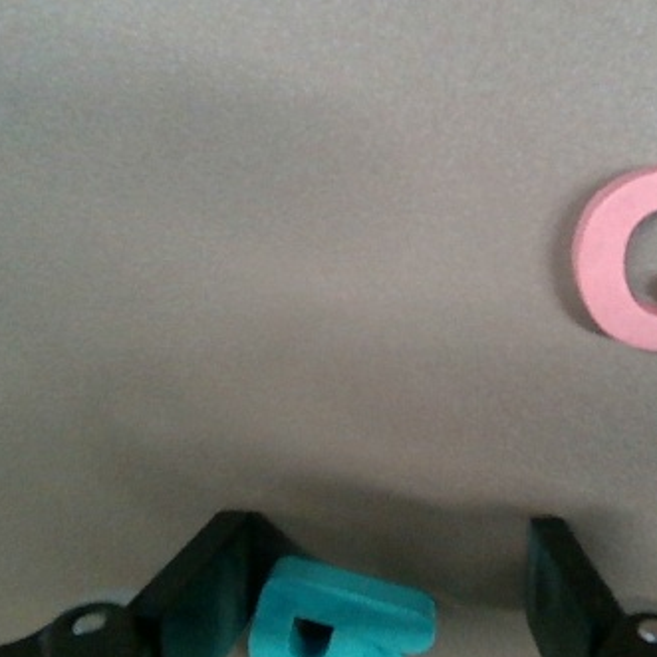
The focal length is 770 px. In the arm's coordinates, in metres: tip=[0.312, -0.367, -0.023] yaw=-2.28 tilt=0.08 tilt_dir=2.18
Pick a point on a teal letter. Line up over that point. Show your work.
Teal letter: pixel (336, 640)
Where the gripper would land: (390, 567)
Offset right in the picture ≈ -0.009 m
Offset up in the picture ≈ -0.002 m
Picture right, in the arm's axes = (cos(yaw), sin(yaw)) = (cos(-2.28), sin(-2.28)) = (-0.651, -0.759)
Picture up, in the arm's axes = (-sin(yaw), cos(yaw)) = (0.759, -0.651)
Move = offset right × picture right + offset up × picture up = -0.009 × (-0.651, -0.759) + (-0.002) × (0.759, -0.651) = (0.004, 0.008) m
Target = tip + move = (0.312, -0.367) + (0.004, 0.008) = (0.316, -0.359) m
Distance to move = √(0.004² + 0.008²) = 0.009 m
Lined up before the move (within 0.02 m)? 0.009 < 0.02, so yes
